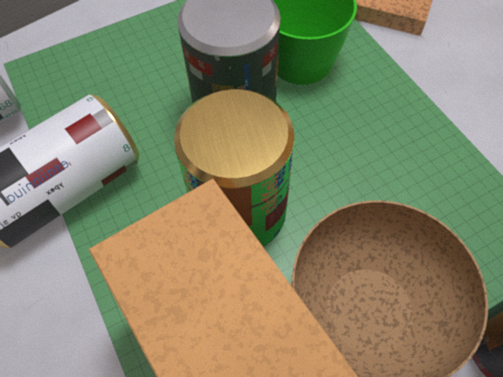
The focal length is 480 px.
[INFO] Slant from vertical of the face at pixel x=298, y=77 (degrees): 12
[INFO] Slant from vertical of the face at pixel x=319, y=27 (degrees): 12
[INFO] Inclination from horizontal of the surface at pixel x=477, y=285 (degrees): 88
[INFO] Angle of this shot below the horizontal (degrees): 61
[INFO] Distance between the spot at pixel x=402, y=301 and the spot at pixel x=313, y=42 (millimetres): 214
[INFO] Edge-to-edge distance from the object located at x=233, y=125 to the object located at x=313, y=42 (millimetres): 95
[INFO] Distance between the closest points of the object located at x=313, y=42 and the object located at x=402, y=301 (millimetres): 147
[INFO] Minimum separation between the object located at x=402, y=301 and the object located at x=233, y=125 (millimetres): 28
